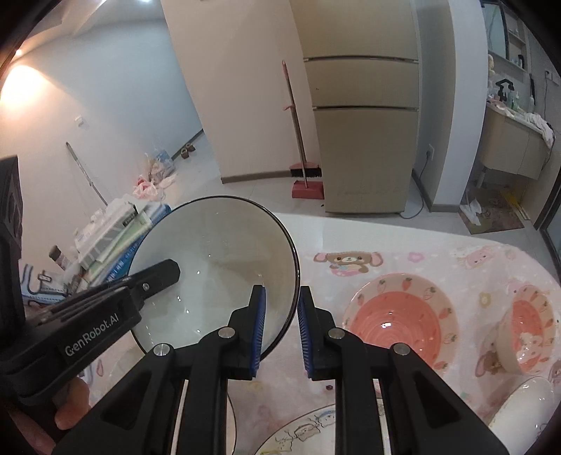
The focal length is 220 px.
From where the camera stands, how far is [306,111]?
1133 millimetres

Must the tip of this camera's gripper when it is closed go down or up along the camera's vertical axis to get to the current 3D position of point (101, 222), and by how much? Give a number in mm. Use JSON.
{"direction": "up", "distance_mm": 67}

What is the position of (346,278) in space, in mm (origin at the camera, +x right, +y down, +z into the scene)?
(86, 55, 269)

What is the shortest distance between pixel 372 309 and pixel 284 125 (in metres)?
1.472

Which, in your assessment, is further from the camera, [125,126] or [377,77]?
[125,126]

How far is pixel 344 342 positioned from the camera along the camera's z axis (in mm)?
70

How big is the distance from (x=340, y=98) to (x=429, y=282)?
910 millimetres

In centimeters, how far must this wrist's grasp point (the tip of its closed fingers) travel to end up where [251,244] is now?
3.9

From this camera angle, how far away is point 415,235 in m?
0.287

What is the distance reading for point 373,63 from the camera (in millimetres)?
624

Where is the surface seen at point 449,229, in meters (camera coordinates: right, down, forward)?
(1.111, -0.043, 1.099)

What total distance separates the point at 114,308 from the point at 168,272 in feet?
0.165

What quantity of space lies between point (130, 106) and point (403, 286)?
9.826 feet

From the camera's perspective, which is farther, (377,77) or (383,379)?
(377,77)

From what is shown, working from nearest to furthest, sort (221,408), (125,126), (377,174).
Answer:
(221,408), (377,174), (125,126)

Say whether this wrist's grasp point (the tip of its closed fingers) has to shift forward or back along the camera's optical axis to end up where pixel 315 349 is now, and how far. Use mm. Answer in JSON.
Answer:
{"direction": "back", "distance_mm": 59}

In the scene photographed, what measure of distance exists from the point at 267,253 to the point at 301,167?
138.4 centimetres

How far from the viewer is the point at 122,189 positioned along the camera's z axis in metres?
1.948

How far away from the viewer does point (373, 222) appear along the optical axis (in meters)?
1.270

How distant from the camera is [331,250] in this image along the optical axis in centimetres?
30.3

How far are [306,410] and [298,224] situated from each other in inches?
10.68

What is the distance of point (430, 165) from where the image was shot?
1137mm

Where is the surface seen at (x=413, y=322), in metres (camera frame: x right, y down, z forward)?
(0.147, 0.095, 0.191)

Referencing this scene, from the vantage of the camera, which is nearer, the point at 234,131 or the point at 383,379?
the point at 383,379

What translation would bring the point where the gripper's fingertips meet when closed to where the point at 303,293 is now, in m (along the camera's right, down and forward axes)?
(0.010, -0.007, -0.023)

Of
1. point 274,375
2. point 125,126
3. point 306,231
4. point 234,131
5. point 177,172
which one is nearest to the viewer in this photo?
point 274,375

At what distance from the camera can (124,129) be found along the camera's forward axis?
181.2 centimetres
